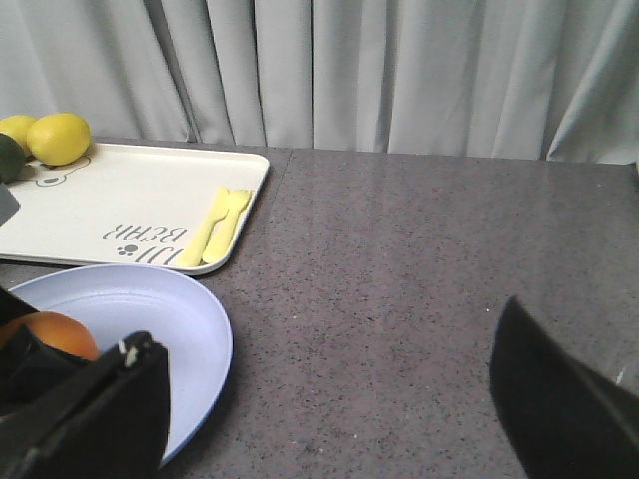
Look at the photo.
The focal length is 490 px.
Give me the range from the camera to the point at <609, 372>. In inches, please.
15in

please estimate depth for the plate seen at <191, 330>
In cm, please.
41cm

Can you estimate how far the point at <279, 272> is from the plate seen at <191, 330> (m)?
0.11m

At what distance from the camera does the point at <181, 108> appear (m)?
0.72m

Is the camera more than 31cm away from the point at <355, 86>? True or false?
True

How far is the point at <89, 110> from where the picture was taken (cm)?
74cm

